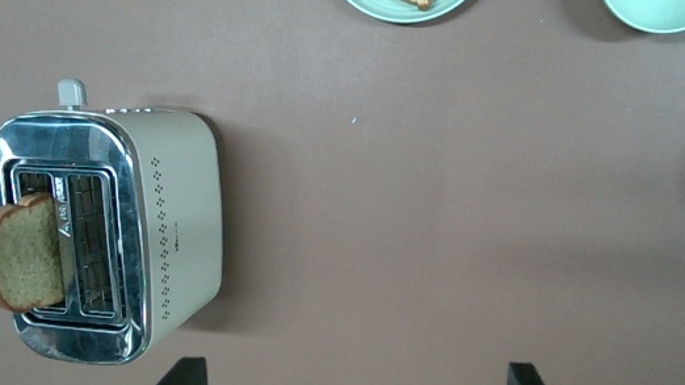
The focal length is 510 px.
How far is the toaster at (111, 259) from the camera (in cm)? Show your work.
True span ≈ 24.4 cm
Edges: (101, 112), (119, 363)
Span in pixels = √((119 − 101)² + (363 − 112)²) = 252 px
Depth = focal length × true span / span in pixels = 510 × 24.4 / 252 = 49.4 cm
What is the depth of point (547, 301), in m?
0.606
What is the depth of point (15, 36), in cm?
63.8
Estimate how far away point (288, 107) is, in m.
0.606
